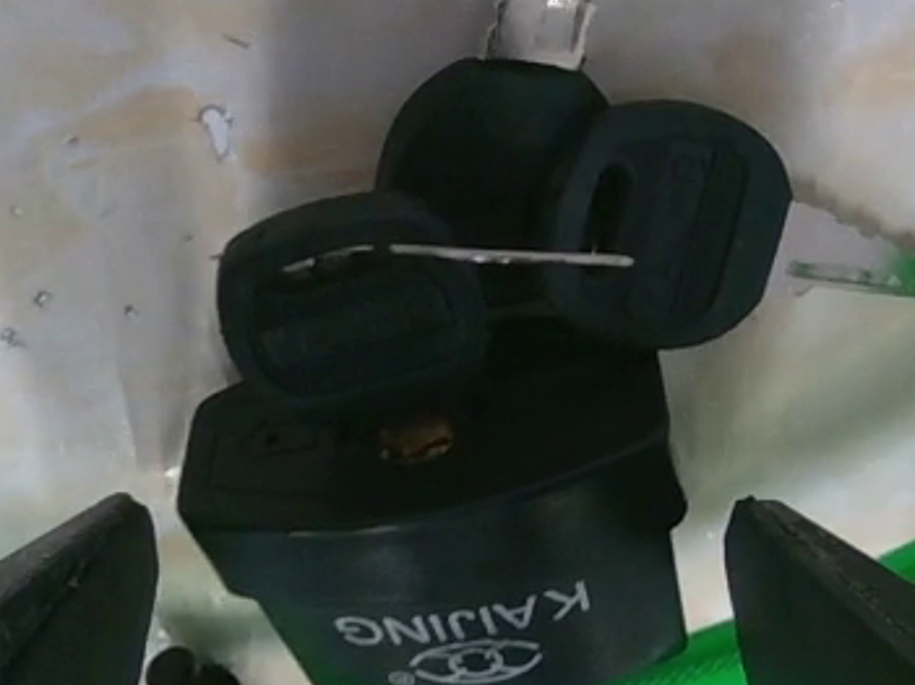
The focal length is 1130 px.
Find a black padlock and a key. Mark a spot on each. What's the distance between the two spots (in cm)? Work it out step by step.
Black padlock: pixel (441, 540), depth: about 12.6 cm
Key: pixel (350, 319), depth: about 11.5 cm
Gap across the image: about 2.6 cm
Depth gap = 12.6 - 11.5 = 1.1 cm
Distance = sqrt(gap across the image^2 + depth gap^2) = sqrt(2.6^2 + 1.1^2) = 2.8 cm
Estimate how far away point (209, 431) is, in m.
0.137
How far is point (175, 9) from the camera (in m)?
0.115
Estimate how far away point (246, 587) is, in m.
0.138
